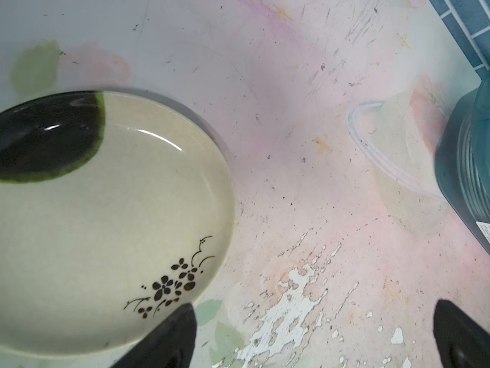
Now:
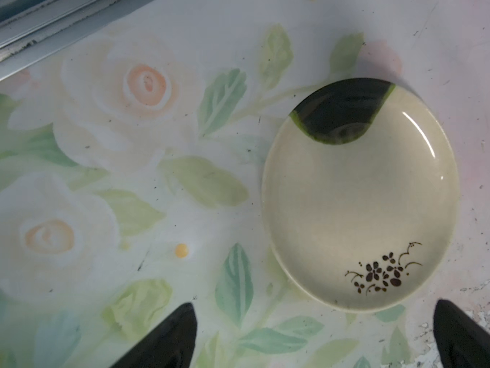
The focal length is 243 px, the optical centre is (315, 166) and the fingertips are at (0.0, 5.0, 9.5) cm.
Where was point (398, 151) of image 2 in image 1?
[152, 156]
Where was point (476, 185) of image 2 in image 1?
[264, 157]
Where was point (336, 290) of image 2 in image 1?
[111, 330]
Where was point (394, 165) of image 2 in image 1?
[154, 171]
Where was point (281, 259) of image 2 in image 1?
out of view
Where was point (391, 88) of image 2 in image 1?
[99, 97]
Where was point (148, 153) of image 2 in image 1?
out of view
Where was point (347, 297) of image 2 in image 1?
[127, 330]
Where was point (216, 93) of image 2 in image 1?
out of view
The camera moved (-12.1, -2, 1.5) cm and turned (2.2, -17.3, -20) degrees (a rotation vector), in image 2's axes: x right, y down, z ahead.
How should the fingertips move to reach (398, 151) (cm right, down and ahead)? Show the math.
Same point in image 1: (152, 156)
Lens distortion: small
Corrected for the turn = (152, 156) rotated by (-2.2, 17.3, 20) degrees = (251, 130)
Parallax in x = 251 - 398 = -147 px
Pixels from centre = 251 - 315 = -64 px
Depth = (focal length × move right - pixels from centre × move ahead) / parallax = (243 × (-12.1) - (-64) × 1.5) / (-147) = (-2940.3 - (-96)) / (-147) = -2844.3 / (-147) = 19.3 cm
Right of the camera = (x - centre x) × depth / focal length = (398 - 315) × 19.3 / 243 = 6.6 cm
Down from the camera = (y - centre y) × depth / focal length = (151 - 166) × 19.3 / 243 = -1.2 cm
From the fingertips = (right, down, depth) - fingertips = (6.6, -1.2, 19.3) - (0.0, 5.0, 9.5) = (6.6, -6.2, 9.8) cm
Would closing now pinch that exact spot? no
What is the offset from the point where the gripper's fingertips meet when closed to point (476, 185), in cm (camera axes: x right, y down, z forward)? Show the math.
Same point in image 1: (264, 157)
Lens distortion: small
Corrected for the turn = (264, 157) rotated by (-2.2, 17.3, 20) degrees = (341, 162)
Parallax in x = 341 - 476 = -135 px
Pixels from centre = 341 - 315 = 26 px
Depth = (focal length × move right - pixels from centre × move ahead) / parallax = (243 × (-12.1) - 26 × 1.5) / (-135) = (-2940.3 - 39) / (-135) = -2979.3 / (-135) = 22.1 cm
Right of the camera = (x - centre x) × depth / focal length = (476 - 315) × 22.1 / 243 = 14.6 cm
Down from the camera = (y - centre y) × depth / focal length = (185 - 166) × 22.1 / 243 = 1.7 cm
From the fingertips = (right, down, depth) - fingertips = (14.6, 1.7, 22.1) - (0.0, 5.0, 9.5) = (14.6, -3.3, 12.6) cm
Would closing now pinch that exact spot? no
